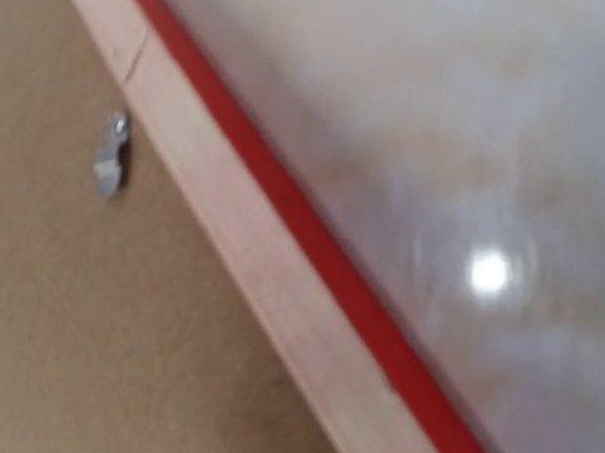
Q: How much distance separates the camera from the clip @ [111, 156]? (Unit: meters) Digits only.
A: 0.161
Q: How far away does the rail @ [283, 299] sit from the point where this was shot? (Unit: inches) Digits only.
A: 4.8
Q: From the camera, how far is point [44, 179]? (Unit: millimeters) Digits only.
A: 180
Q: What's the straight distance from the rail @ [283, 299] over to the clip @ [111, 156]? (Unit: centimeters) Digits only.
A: 6.9
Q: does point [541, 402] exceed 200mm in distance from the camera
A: no
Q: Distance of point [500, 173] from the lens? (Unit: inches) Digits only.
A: 4.6
